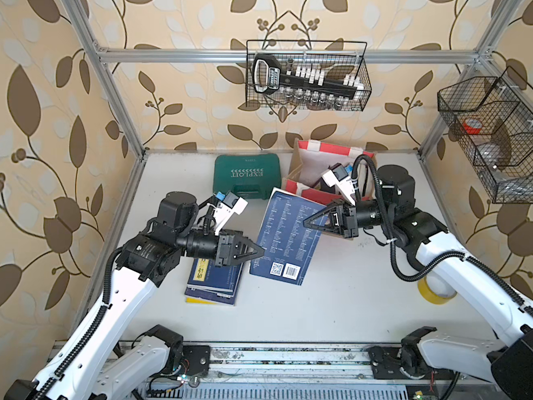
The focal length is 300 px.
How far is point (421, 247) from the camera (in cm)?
53.0
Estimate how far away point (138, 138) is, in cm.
120.8
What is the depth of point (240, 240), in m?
0.587
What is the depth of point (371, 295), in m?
0.854
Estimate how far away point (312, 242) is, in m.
0.637
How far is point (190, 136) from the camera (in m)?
1.193
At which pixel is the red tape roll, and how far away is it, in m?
(472, 125), 0.815 m
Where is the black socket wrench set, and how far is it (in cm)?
(273, 76), 86.7 cm
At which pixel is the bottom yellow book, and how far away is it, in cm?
(195, 300), 84.0 cm
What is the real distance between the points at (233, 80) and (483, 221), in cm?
92.6
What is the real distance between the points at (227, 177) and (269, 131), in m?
0.256
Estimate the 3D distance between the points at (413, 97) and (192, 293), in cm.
98.1
